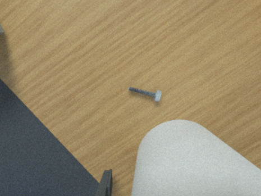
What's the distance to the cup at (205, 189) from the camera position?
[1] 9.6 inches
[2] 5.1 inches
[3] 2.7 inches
3
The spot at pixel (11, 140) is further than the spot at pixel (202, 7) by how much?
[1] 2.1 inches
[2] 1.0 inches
2
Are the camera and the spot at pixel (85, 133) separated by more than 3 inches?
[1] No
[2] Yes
2
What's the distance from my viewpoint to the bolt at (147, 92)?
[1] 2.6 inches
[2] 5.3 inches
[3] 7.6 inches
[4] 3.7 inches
2
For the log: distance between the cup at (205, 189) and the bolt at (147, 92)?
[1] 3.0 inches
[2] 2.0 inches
1
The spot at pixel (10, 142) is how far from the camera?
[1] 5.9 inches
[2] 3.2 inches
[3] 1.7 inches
1
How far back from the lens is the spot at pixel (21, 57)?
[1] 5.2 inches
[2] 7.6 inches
1
